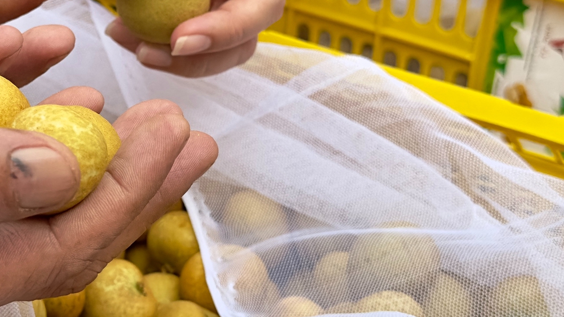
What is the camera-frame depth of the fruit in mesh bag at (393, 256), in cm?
39.2
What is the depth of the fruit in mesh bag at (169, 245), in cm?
44.5
